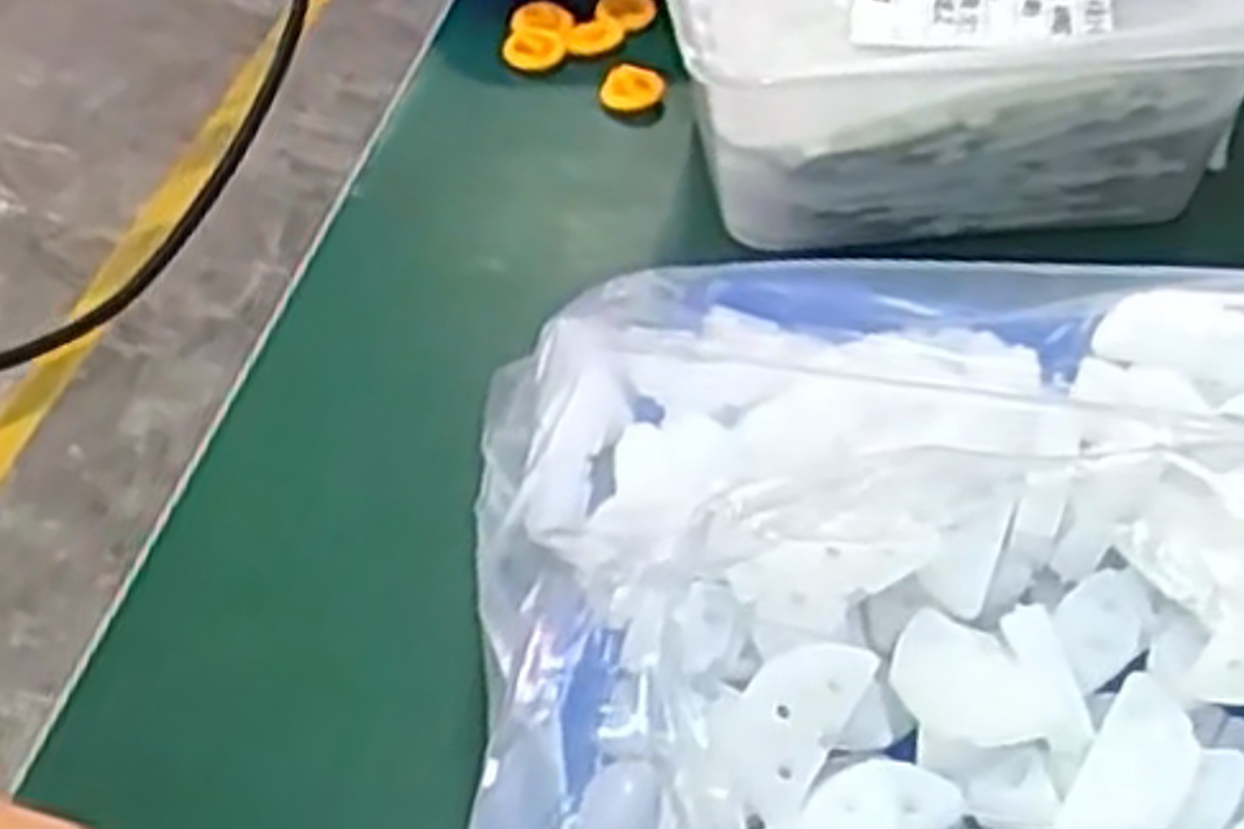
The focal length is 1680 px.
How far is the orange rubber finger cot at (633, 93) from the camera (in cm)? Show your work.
Opposite edges: (598, 89), (667, 89)
Physical size ≈ 2.2 cm
Size in the image = 667 − 598 = 69 px
Depth = focal length × physical size / size in the image = 1680 × 2.2 / 69 = 53.6 cm
